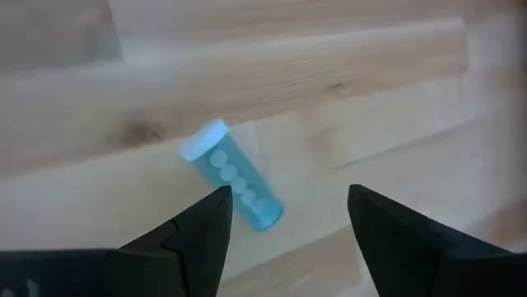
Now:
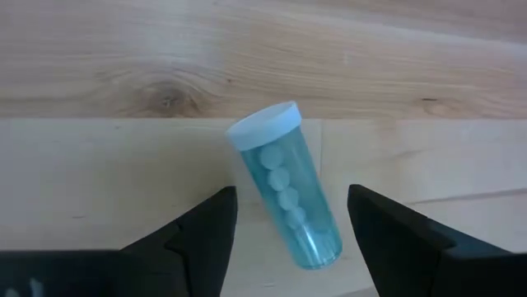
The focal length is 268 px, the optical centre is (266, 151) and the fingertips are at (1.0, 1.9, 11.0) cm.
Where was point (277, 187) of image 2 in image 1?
[226, 179]
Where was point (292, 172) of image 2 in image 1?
[238, 165]
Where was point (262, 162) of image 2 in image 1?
[211, 163]
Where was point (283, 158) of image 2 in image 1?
[227, 157]
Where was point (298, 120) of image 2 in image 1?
[225, 130]
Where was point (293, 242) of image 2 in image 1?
[249, 215]
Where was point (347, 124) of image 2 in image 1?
[275, 120]
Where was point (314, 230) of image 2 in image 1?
[263, 204]
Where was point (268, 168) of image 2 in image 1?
[217, 167]
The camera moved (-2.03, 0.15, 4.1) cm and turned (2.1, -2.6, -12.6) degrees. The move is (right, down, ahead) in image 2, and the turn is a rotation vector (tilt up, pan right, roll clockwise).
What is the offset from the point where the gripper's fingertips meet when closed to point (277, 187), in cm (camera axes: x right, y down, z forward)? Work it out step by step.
In image 1: (226, 179)
Lens distortion: small
With the camera's turn undone = (226, 179) rotated by (-2.1, 2.6, 12.6) degrees = (232, 181)
Shift in x = 232 - 277 = -45 px
Pixels from centre = 232 - 266 = -34 px
Depth = (focal length * move right - pixels from centre * move ahead) / shift = (268 * (-2.03) - (-34) * 4.1) / (-45) = (-544.04 - (-139.4)) / (-45) = -404.64 / (-45) = 9.0 cm
Right of the camera = (x - centre x) * depth / focal length = (277 - 266) * 9.0 / 268 = 0.4 cm
Down from the camera = (y - centre y) * depth / focal length = (187 - 151) * 9.0 / 268 = 1.2 cm
Offset = (right, down, depth) - fingertips = (0.4, 1.2, 9.0) - (1.0, 1.9, 11.0) = (-0.6, -0.7, -2.0) cm
Is that point where the fingertips would close? maybe
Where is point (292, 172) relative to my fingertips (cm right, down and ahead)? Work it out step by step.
In image 1: (238, 165)
Lens distortion: small
With the camera's turn undone = (238, 165) rotated by (-2.1, 2.6, 12.6) degrees = (247, 170)
Shift in x = 247 - 292 = -45 px
Pixels from centre = 247 - 266 = -19 px
Depth = (focal length * move right - pixels from centre * move ahead) / shift = (268 * (-2.03) - (-19) * 4.1) / (-45) = (-544.04 - (-77.9)) / (-45) = -466.14 / (-45) = 10.4 cm
Right of the camera = (x - centre x) * depth / focal length = (292 - 266) * 10.4 / 268 = 1.0 cm
Down from the camera = (y - centre y) * depth / focal length = (172 - 151) * 10.4 / 268 = 0.8 cm
Offset = (right, down, depth) - fingertips = (1.0, 0.8, 10.4) - (1.0, 1.9, 11.0) = (0.0, -1.1, -0.6) cm
Is that point where the fingertips would close? maybe
